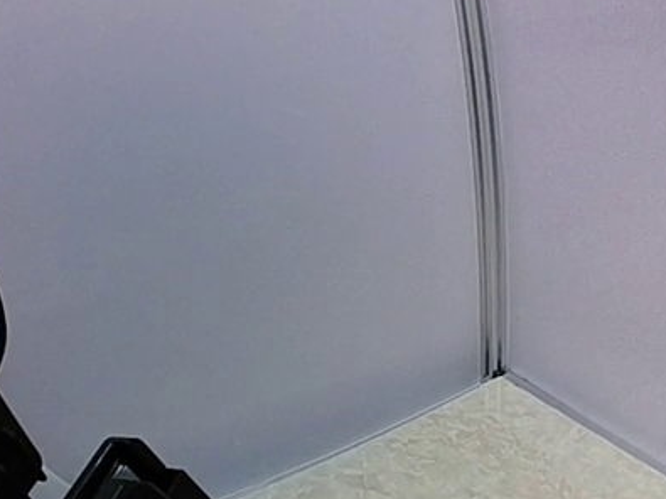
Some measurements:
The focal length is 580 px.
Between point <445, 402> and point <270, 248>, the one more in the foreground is point <270, 248>.
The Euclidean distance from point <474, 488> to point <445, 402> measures 19.1 centimetres.
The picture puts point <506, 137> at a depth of 75.6 centimetres.
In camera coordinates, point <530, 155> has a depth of 72.8 centimetres.
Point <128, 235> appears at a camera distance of 59.1 centimetres.
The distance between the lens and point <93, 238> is 57.3 centimetres.
